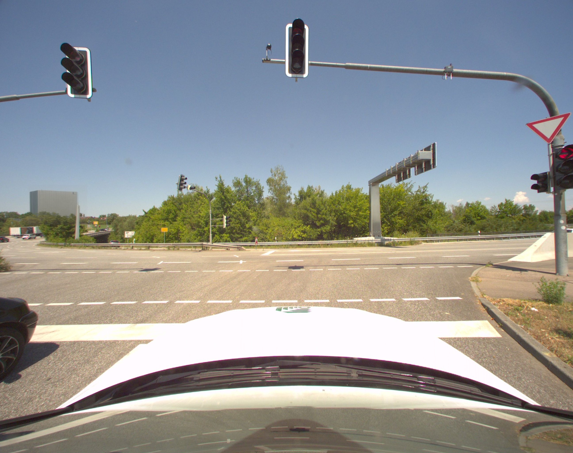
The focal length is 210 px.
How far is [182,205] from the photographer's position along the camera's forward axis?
3924 cm

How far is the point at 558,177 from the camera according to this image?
5778 millimetres

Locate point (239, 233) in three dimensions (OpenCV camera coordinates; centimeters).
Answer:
(-706, 117, 2959)

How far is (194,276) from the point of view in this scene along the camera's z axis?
7.39 metres

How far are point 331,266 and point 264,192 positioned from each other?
29683 mm

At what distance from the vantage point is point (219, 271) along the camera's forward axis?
8.37m

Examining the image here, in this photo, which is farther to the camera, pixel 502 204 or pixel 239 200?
pixel 502 204

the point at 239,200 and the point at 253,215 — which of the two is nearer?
the point at 253,215

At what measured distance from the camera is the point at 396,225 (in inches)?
1205

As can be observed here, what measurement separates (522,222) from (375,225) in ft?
249

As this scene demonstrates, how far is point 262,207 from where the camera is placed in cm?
3649

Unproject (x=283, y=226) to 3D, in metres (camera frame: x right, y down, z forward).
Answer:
(-1.05, 0.24, 31.97)

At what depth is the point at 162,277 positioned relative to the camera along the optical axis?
742 cm

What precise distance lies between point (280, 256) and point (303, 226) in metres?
13.6

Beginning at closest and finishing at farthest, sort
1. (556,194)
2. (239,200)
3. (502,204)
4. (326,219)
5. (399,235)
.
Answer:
(556,194) → (326,219) → (399,235) → (239,200) → (502,204)

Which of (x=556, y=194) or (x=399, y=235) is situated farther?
(x=399, y=235)

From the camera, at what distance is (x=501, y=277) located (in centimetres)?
603

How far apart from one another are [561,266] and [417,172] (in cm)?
1391

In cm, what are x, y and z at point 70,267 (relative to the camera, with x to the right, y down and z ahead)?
(-1069, 202, 1041)

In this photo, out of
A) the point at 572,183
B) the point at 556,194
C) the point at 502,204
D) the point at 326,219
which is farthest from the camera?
the point at 502,204

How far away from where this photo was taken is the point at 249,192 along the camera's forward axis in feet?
114

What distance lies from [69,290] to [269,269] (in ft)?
19.2

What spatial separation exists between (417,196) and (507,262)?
2597cm
